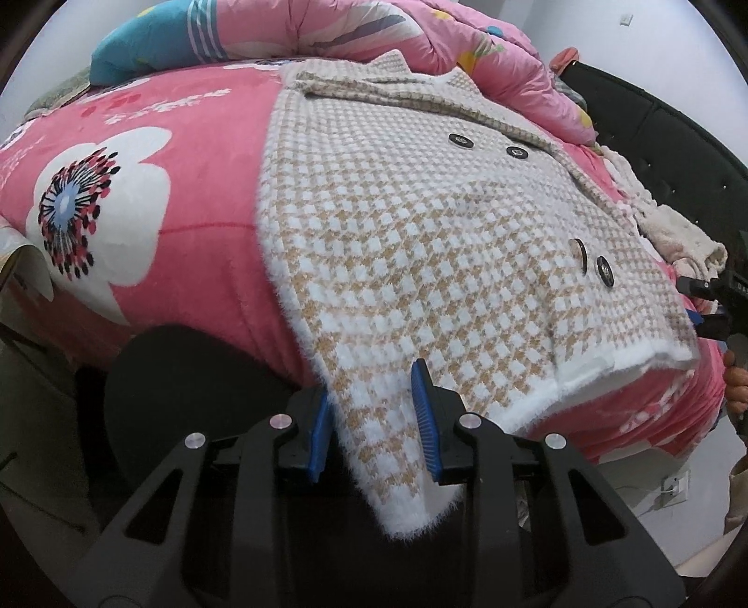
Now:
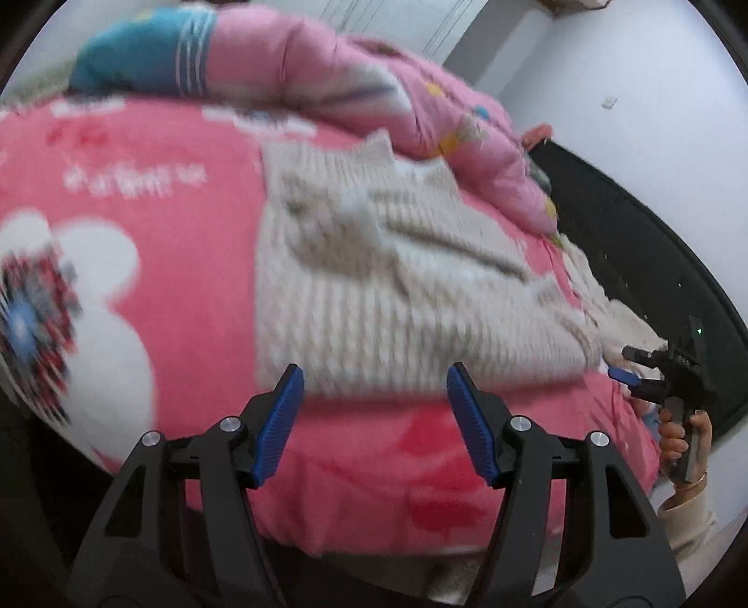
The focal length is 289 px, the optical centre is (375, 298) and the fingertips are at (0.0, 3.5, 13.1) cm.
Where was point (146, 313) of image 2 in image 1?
[172, 156]
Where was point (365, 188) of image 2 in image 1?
[375, 78]
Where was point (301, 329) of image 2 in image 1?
[312, 155]
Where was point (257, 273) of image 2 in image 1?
[272, 120]
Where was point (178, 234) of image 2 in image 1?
[205, 118]
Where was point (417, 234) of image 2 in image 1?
[429, 101]
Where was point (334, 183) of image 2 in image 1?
[344, 75]
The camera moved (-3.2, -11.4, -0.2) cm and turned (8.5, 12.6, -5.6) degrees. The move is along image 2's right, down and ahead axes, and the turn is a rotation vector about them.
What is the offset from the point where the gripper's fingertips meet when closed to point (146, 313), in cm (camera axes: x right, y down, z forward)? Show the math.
Same point in image 1: (172, 156)
Lens distortion: too large to triangulate
Depth by eye ≈ 14.3 cm
Right of the camera ≈ -14.9 cm
Down from the camera ≈ 1.0 cm
From the fingertips = (right, down, depth) - fingertips = (-14.9, 1.0, 14.3) - (0.0, 3.5, 13.1) = (-14.9, -2.5, 1.2) cm
Between the fingers? no
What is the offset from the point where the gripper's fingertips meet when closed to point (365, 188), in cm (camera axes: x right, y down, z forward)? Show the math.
Same point in image 1: (375, 78)
Lens distortion: too large to triangulate
Depth by eye ≈ 33.9 cm
Right of the camera ≈ -1.2 cm
Down from the camera ≈ -13.6 cm
From the fingertips = (right, down, depth) - fingertips = (-1.2, -13.6, 33.9) - (0.0, 3.5, 13.1) = (-1.2, -17.1, 20.8) cm
Between the fingers? no
